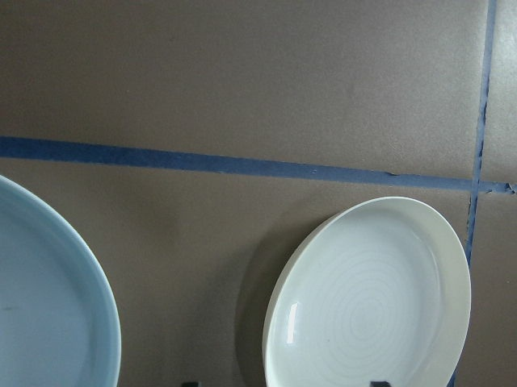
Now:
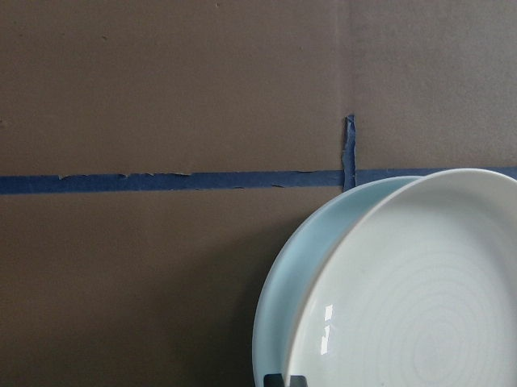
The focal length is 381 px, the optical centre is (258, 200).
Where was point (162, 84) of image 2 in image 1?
out of view
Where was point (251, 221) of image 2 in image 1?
out of view
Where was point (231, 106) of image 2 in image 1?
out of view
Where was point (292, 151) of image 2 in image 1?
out of view
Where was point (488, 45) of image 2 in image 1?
out of view
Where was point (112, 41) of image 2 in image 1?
out of view
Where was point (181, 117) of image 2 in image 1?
out of view
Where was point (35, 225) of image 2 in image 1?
out of view
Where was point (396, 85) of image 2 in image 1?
out of view
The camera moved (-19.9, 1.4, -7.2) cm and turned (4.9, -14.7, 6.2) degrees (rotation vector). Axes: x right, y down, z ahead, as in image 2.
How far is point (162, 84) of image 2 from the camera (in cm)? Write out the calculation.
Same point in image 1: out of view, so can't triangulate
Depth by eye: about 21.4 cm
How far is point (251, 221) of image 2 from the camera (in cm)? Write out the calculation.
Same point in image 1: out of view, so can't triangulate
Depth by eye: about 22.1 cm
